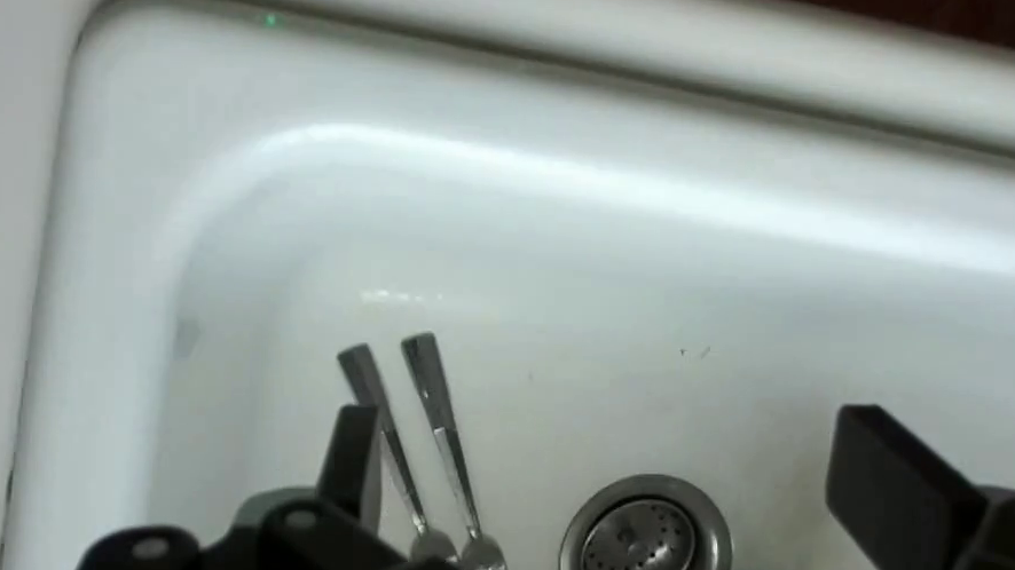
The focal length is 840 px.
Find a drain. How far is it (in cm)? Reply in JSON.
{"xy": [638, 552], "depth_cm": 54.1}
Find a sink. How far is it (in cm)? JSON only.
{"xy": [446, 94], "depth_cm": 28.7}
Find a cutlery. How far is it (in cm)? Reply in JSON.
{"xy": [434, 396], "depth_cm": 49.2}
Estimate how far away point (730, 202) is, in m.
0.307
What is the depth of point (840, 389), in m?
0.526
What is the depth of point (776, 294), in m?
0.503
